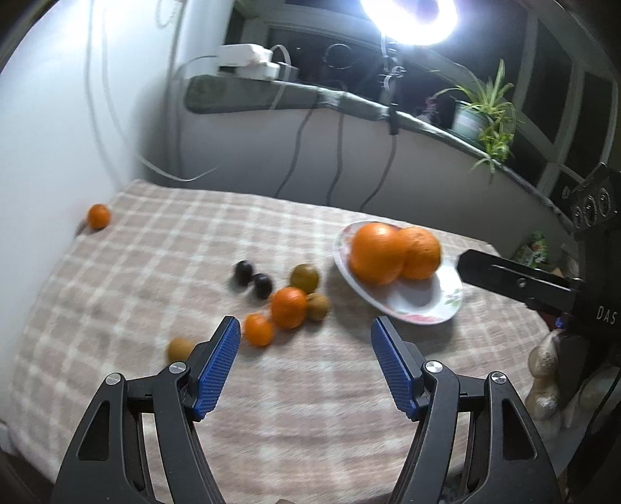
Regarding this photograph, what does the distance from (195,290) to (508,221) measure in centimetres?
87.3

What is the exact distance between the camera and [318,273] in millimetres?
250

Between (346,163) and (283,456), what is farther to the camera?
(346,163)

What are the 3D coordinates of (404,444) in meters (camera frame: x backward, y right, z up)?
(-0.142, 0.083, -0.156)

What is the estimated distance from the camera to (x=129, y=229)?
26.5 centimetres

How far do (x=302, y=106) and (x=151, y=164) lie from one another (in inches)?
13.45

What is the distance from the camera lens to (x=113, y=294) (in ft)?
0.617

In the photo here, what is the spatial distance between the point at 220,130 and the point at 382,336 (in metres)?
0.506

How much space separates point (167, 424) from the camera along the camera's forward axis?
0.149ft

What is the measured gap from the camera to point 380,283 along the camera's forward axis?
0.246 meters

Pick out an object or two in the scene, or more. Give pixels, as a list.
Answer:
- plate [411,310]

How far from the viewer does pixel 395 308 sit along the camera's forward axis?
0.823 ft

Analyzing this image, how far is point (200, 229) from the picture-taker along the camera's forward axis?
0.967 ft

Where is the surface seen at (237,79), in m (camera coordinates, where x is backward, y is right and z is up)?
(-0.369, -0.138, 0.361)

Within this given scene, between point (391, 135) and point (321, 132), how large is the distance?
0.495 ft

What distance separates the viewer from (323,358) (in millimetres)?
198

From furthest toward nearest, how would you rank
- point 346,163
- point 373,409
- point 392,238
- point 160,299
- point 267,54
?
point 346,163 > point 267,54 > point 392,238 > point 160,299 > point 373,409

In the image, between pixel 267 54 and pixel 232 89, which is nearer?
pixel 267 54
